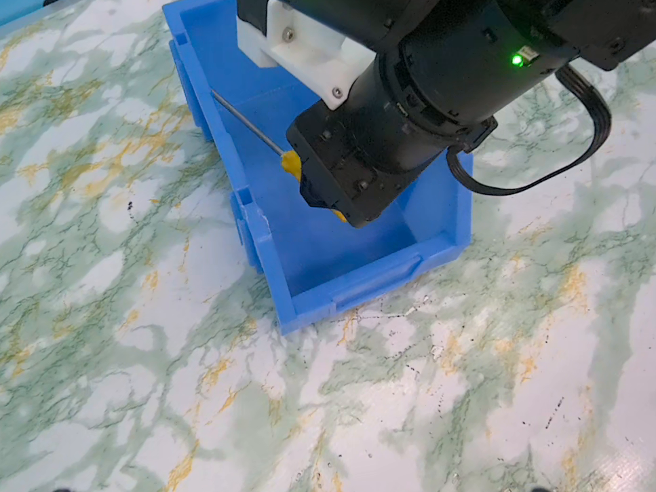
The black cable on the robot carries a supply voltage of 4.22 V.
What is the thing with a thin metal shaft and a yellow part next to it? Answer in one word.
Screwdriver

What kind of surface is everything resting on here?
A green and white marble-patterned surface

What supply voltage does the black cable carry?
The black cable carries a supply voltage of 4.22 V.

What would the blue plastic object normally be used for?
Storing and sorting small items

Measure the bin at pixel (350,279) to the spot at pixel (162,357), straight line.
160 mm

